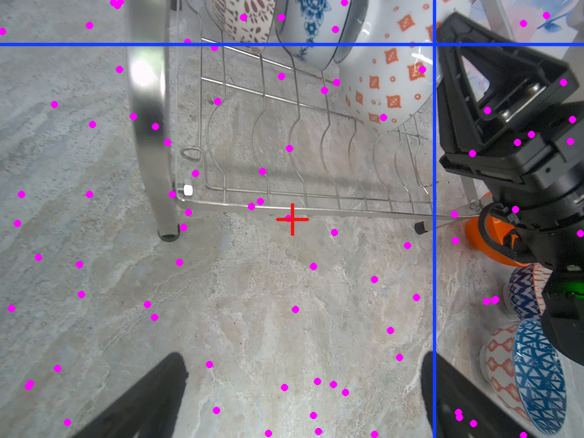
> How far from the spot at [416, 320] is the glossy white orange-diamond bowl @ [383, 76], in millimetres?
Around 257 mm.
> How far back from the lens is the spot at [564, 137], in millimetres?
Around 133 mm.
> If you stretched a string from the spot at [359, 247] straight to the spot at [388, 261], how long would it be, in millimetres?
Around 45 mm.
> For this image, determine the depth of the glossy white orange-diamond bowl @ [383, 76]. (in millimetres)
Around 178 mm.
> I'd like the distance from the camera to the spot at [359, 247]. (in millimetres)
Around 282 mm.
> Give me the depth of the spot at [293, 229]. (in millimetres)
Around 252 mm.
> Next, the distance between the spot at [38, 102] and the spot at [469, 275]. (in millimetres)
Around 512 mm.
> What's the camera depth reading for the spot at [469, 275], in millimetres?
Around 358 mm.
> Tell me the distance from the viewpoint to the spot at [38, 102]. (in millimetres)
Around 190 mm.
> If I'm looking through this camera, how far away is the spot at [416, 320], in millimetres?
Around 291 mm.
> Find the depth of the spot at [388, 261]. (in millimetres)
Around 295 mm.
